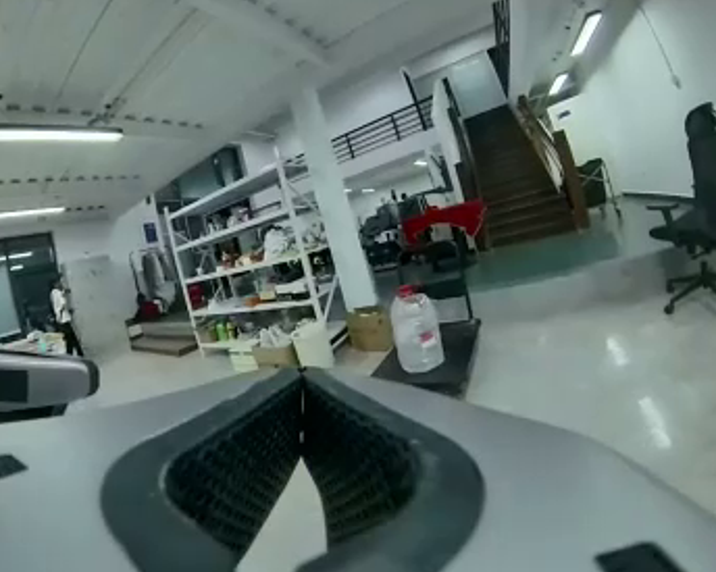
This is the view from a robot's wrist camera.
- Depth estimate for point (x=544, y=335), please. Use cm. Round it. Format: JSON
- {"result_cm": 219}
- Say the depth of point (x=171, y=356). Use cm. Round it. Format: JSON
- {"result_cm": 392}
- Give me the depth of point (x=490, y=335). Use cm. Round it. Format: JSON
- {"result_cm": 247}
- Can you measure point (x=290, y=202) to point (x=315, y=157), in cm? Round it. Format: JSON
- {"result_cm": 61}
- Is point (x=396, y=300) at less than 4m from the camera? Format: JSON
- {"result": true}
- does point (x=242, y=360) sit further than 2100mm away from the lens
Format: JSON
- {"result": true}
